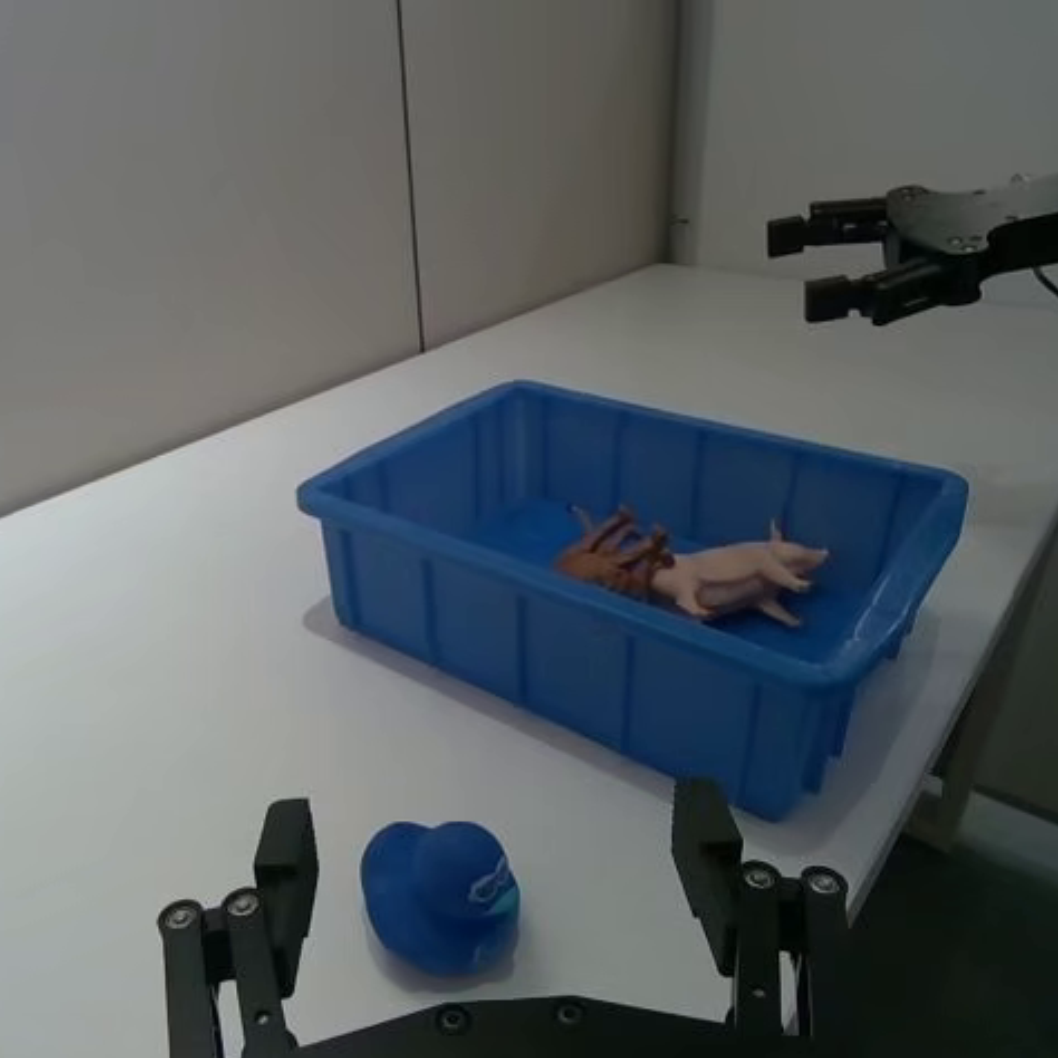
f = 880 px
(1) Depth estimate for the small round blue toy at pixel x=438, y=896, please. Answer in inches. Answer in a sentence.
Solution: The distance from the camera to the small round blue toy at pixel x=438, y=896 is 9.6 inches.
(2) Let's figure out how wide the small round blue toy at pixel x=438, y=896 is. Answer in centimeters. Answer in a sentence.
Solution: For the small round blue toy at pixel x=438, y=896, the width is 4.6 centimeters.
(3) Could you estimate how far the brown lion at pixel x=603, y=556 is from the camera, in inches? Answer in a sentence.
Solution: The camera is separated from the brown lion at pixel x=603, y=556 by 15.3 inches.
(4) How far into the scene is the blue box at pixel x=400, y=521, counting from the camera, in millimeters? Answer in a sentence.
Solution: The estimated depth of the blue box at pixel x=400, y=521 from the camera is 357 millimeters.
